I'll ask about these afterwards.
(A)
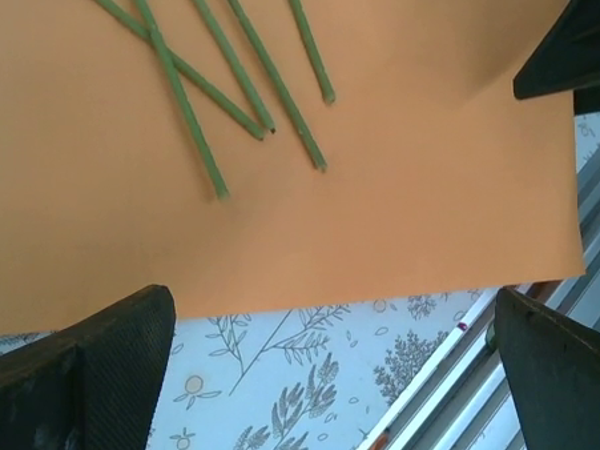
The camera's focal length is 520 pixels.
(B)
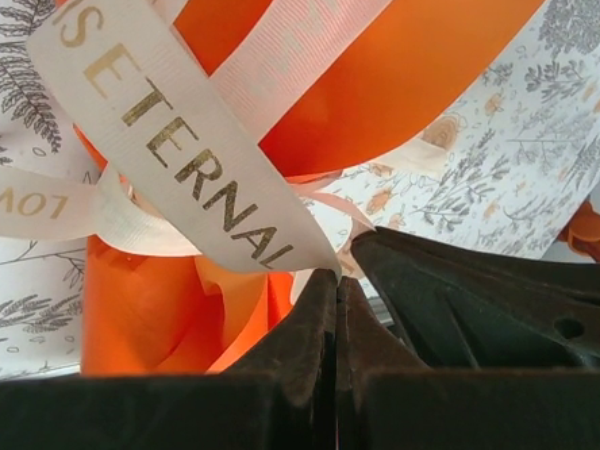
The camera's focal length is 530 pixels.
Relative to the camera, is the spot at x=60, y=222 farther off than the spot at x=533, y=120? no
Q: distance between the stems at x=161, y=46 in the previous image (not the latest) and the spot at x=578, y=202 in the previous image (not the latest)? 280 mm
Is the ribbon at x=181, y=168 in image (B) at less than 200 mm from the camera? yes
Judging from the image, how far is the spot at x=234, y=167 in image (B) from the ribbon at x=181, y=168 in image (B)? 11 mm
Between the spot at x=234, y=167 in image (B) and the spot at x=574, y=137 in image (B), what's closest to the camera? the spot at x=234, y=167 in image (B)
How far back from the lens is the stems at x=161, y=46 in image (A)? 262 mm
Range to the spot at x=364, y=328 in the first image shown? 285 mm
